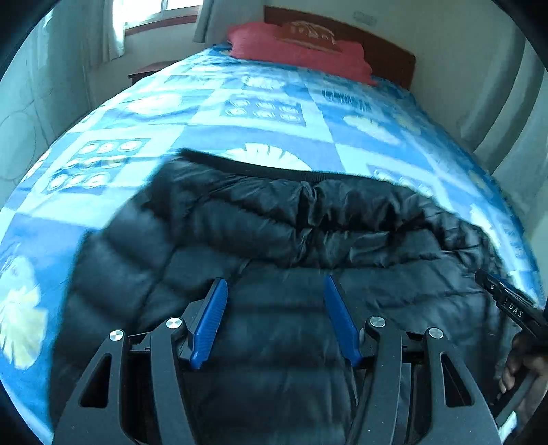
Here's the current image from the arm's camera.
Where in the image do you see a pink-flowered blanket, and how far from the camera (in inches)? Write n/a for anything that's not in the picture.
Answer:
n/a
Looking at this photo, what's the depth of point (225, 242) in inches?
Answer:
6.1 inches
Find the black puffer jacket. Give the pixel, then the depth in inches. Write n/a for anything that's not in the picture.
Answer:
(274, 219), 6.3 inches
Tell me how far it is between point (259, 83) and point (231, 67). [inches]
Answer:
10.8 inches
